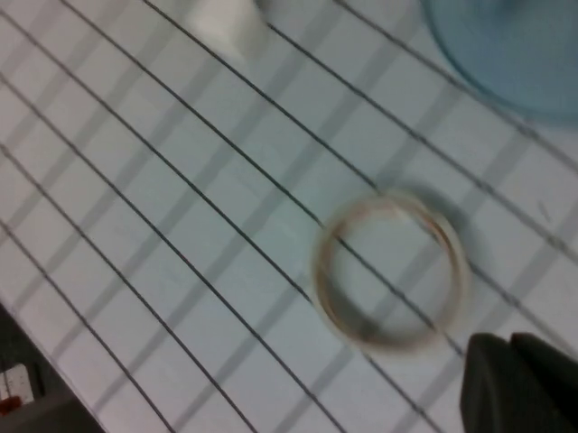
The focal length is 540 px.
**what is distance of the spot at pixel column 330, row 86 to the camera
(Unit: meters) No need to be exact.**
0.37 m.

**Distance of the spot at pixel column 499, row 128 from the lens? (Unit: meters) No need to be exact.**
0.34 m.

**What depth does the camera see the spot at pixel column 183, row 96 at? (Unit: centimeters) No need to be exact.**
40 cm.

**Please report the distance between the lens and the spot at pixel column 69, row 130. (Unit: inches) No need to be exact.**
16 in.

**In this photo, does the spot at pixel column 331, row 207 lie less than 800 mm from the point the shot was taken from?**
Yes.

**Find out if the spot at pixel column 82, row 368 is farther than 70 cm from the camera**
No.

